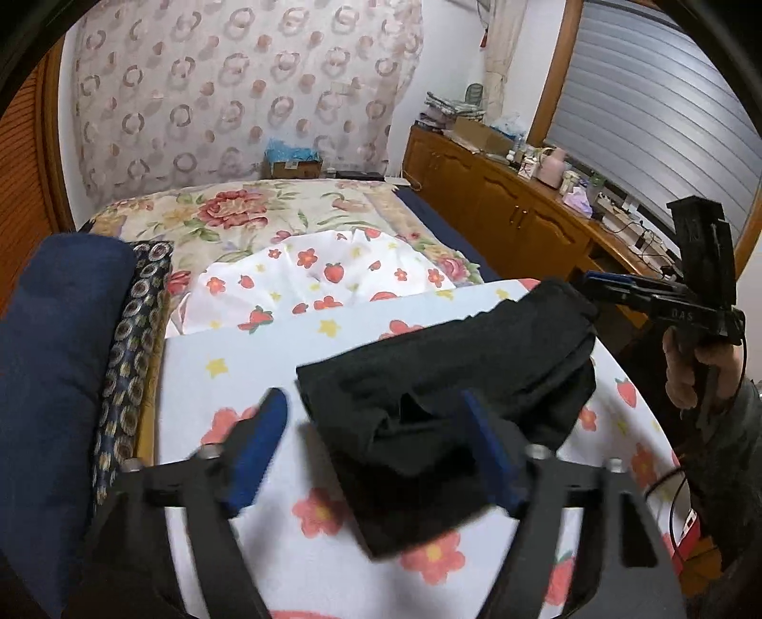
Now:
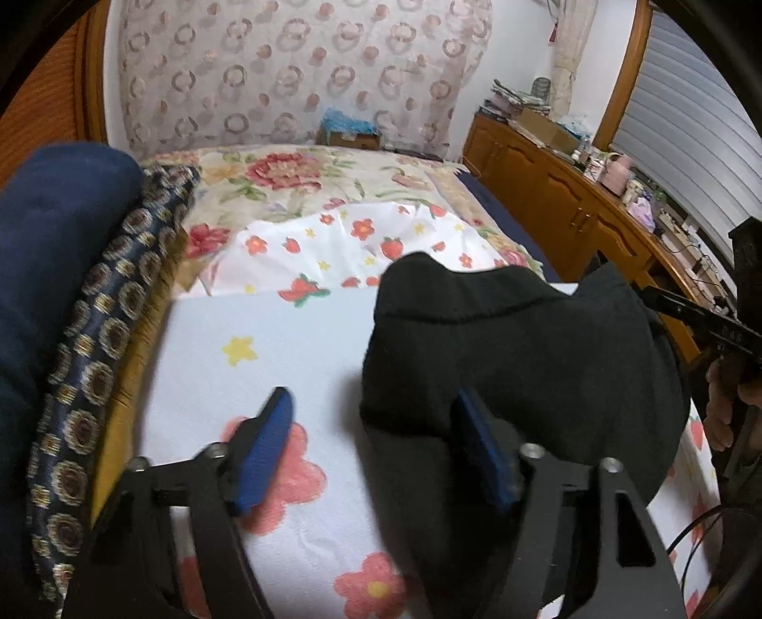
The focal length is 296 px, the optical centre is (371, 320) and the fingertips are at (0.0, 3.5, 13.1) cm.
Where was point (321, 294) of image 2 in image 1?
[276, 321]
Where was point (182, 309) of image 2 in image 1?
[173, 345]
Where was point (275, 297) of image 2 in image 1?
[238, 329]
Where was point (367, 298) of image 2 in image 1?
[316, 320]
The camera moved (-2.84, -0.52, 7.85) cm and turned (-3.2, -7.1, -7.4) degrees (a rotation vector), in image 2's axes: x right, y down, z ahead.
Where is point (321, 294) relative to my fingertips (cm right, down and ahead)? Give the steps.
Same point in image 1: (276, 321)
Lens distortion: too large to triangulate
Depth by eye ≈ 17.3 cm
Right of the camera = (x − centre x) × depth / focal length = (321 − 371) × 17.3 / 296 = -2.9 cm
Down from the camera = (y − centre y) × depth / focal length = (294 − 320) × 17.3 / 296 = -1.5 cm
Offset = (right, down, depth) − fingertips = (-2.9, -1.5, 17.3) − (0.0, 3.5, 13.1) = (-2.9, -5.0, 4.2) cm
Between the fingers? no
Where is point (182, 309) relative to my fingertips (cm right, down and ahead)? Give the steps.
Same point in image 1: (173, 345)
Lens distortion: too large to triangulate
Depth by eye ≈ 14.5 cm
Right of the camera ≈ -10.9 cm
Down from the camera ≈ -0.6 cm
Offset = (right, down, depth) − fingertips = (-10.9, -0.6, 14.5) − (0.0, 3.5, 13.1) = (-10.9, -4.1, 1.4) cm
Between the fingers? no
